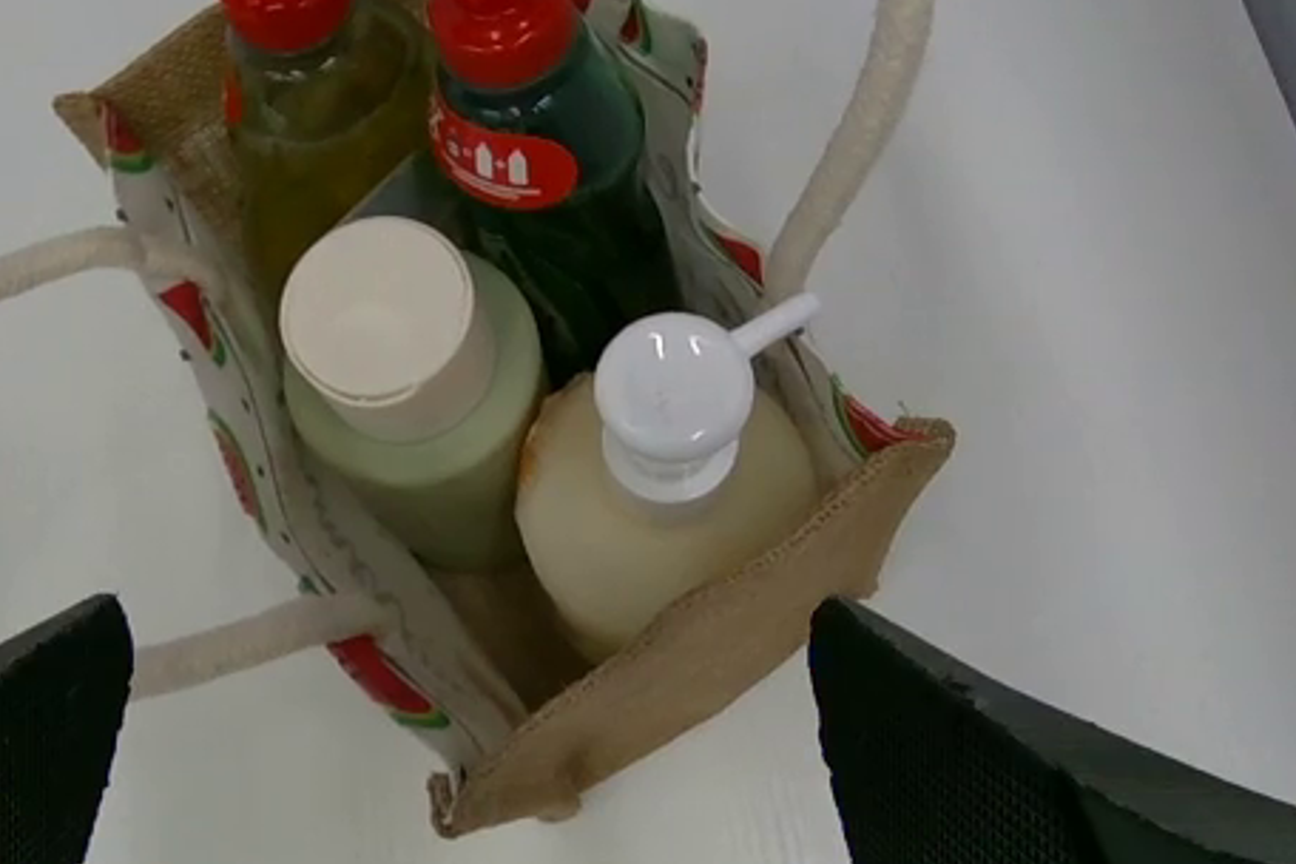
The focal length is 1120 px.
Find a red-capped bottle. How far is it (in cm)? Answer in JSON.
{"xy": [538, 117], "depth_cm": 24.7}
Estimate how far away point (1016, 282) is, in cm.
40.8
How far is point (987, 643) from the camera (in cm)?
37.1
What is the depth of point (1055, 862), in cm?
8.5
